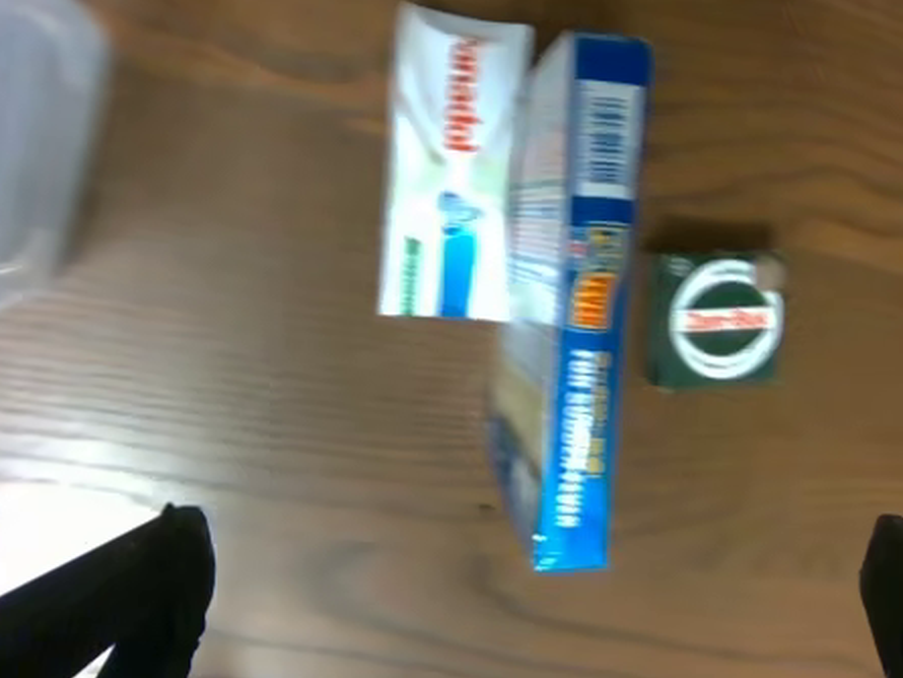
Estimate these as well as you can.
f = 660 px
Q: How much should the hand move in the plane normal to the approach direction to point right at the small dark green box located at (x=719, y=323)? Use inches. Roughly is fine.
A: 3 inches to the right, then 2 inches down
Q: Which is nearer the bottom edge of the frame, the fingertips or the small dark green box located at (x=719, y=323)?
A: the fingertips
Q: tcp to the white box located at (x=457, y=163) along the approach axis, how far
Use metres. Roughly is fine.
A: 0.19 metres
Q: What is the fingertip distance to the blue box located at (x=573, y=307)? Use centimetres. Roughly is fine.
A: 11 centimetres
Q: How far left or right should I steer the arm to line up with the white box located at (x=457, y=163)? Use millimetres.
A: 32 millimetres to the left
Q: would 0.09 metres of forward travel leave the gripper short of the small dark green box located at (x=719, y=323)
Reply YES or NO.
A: YES
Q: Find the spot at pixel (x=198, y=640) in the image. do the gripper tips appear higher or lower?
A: higher
